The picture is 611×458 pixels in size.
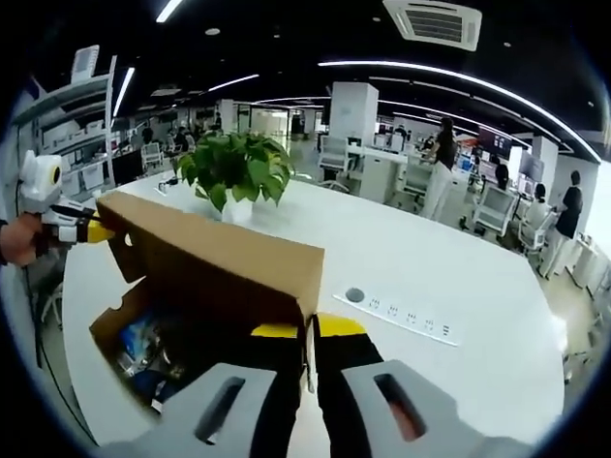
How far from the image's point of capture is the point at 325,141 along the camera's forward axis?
10.155 feet

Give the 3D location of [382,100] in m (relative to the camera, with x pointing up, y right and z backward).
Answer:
(3.876, 2.330, -4.941)

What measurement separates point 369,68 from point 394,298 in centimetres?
500.4

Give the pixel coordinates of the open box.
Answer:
[113,320]

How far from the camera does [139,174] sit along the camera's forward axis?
1.957 metres

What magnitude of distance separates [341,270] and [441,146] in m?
2.369

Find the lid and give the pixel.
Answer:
(210, 253)

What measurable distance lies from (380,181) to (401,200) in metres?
0.480

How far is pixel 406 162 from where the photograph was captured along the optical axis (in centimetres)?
267.7

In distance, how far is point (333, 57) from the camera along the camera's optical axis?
10.025 ft

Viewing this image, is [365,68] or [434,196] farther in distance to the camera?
[365,68]

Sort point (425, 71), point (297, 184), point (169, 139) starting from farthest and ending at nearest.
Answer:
point (169, 139), point (425, 71), point (297, 184)

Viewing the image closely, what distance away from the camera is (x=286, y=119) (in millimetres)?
5505

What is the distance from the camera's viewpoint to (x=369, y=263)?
1.620 ft

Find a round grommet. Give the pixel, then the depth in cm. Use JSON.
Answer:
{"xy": [355, 294], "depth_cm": 40.2}

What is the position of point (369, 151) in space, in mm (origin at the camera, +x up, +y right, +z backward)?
(1248, 1029, -3013)

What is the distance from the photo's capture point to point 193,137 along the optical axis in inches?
204.06

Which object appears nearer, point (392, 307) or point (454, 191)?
point (392, 307)

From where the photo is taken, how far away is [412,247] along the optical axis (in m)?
0.571

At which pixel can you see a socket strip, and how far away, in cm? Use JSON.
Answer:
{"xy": [409, 318], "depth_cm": 34.0}

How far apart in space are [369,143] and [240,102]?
4144mm
